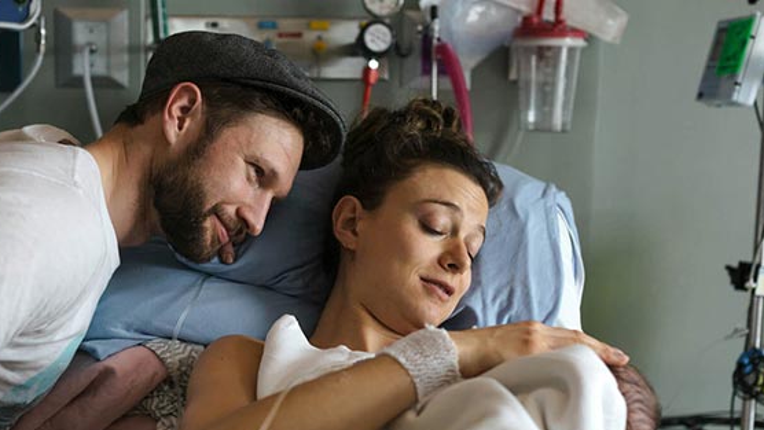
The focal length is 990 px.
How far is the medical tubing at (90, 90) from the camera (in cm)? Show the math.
Edge pixels: (85, 45), (96, 138)
Physical size ≈ 21.7 cm
Apparent size = √((96 − 85)² + (138 − 45)²) = 94 px
Distance = focal length × physical size / apparent size = 990 × 21.7 / 94 = 228.5 cm
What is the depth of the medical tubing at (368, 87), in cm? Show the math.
Edge pixels: (372, 58), (366, 115)
Physical size ≈ 13.5 cm
Apparent size = √((372 − 366)² + (115 − 58)²) = 57 px
Distance = focal length × physical size / apparent size = 990 × 13.5 / 57 = 234.5 cm
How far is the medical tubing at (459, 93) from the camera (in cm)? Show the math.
Edge pixels: (438, 42), (472, 135)
Physical size ≈ 23.2 cm
Apparent size = √((472 − 438)² + (135 − 42)²) = 99 px
Distance = focal length × physical size / apparent size = 990 × 23.2 / 99 = 232.0 cm
